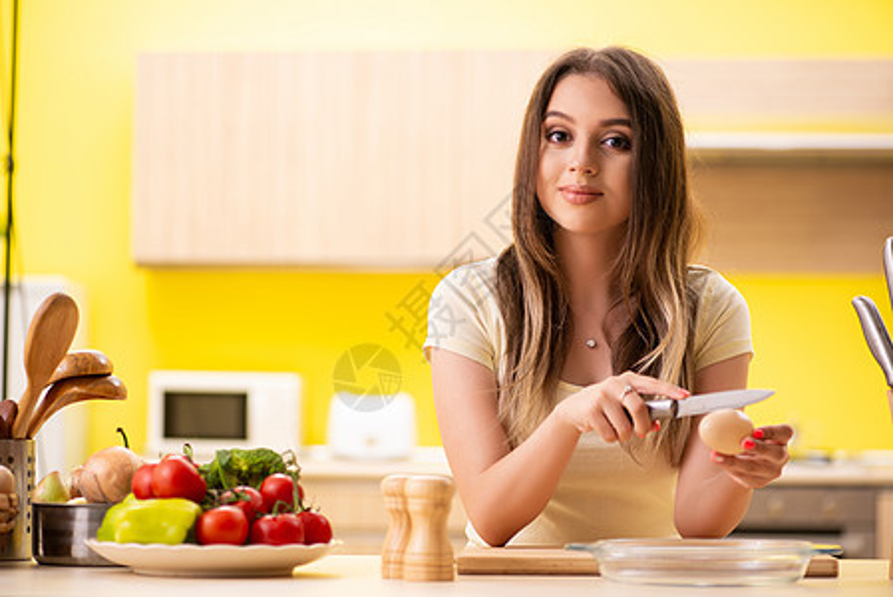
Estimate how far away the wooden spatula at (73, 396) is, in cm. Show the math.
Opposite edges: (27, 430), (126, 389)
Physical size across the line of sight ~ 13.5 cm
Apparent size = sqrt((126 - 27)**2 + (430 - 389)**2) = 107 px
Focal length ~ 1230 px
Distance = focal length * physical size / apparent size = 1230 * 13.5 / 107 = 155.2 cm
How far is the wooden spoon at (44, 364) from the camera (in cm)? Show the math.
Opposite edges: (66, 294), (13, 437)
Physical size across the line of sight ~ 18.8 cm
Apparent size = sqrt((66 - 13)**2 + (437 - 294)**2) = 153 px
Distance = focal length * physical size / apparent size = 1230 * 18.8 / 153 = 151.1 cm
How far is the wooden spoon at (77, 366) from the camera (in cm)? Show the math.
Opposite edges: (50, 378), (113, 370)
Physical size across the line of sight ~ 8.1 cm
Apparent size = sqrt((113 - 50)**2 + (378 - 370)**2) = 64 px
Distance = focal length * physical size / apparent size = 1230 * 8.1 / 64 = 155.7 cm
